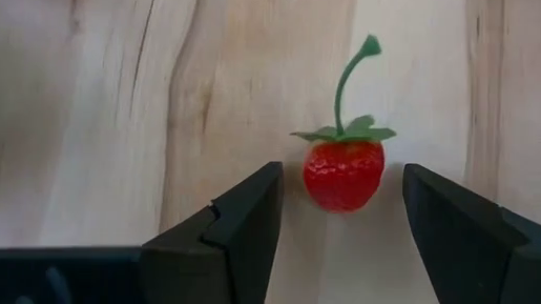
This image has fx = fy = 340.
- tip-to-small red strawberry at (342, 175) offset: 0.1 inches to the left / 0.3 inches up / 0.5 inches back
